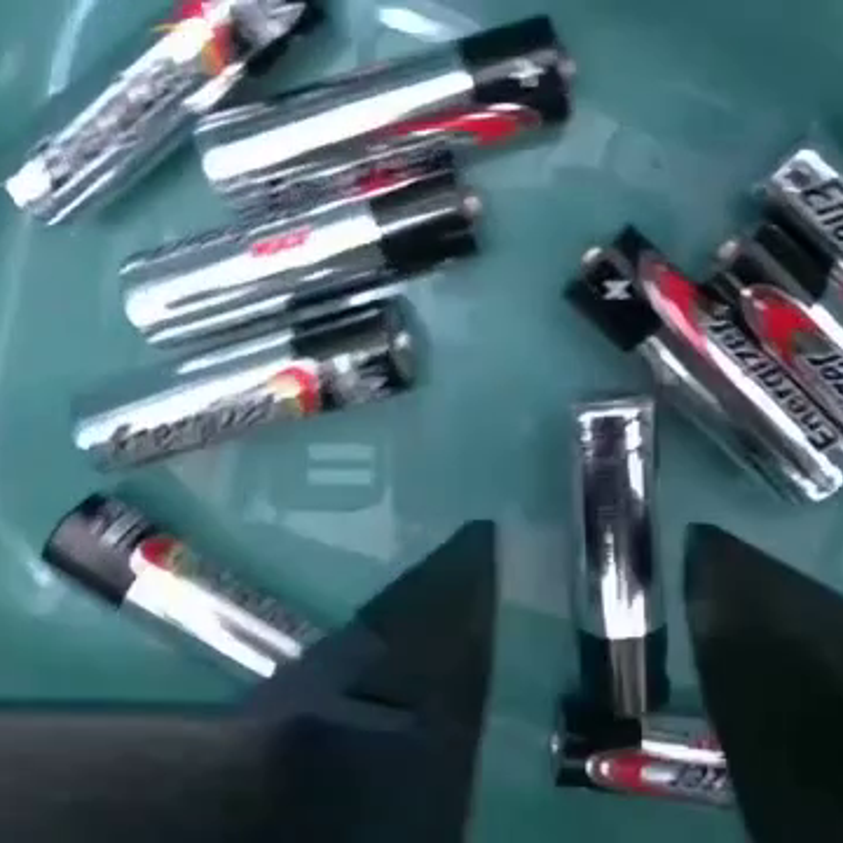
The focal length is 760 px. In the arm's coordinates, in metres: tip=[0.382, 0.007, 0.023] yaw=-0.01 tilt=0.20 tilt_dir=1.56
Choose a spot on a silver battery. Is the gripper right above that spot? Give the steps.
Silver battery: at (617, 528)
Where the gripper would land: (593, 548)
Offset right in the picture ≈ 0.003 m
Offset up in the picture ≈ 0.003 m
Picture right, in the arm's axes = (cos(yaw), sin(yaw)) = (cos(-0.01), sin(-0.01)) = (1.000, -0.010)
Picture up, in the arm's axes = (-sin(yaw), cos(yaw)) = (0.010, 1.000)
Move = offset right · picture right + offset up · picture up = 0.003 · (1.000, -0.010) + 0.003 · (0.010, 1.000) = (0.003, 0.003) m
Target = tip + move = (0.382, 0.007) + (0.003, 0.003) = (0.385, 0.010) m
Distance to move = √(0.003² + 0.003²) = 0.004 m
Lined up (within 0.02 m)? 0.004 < 0.02, so yes
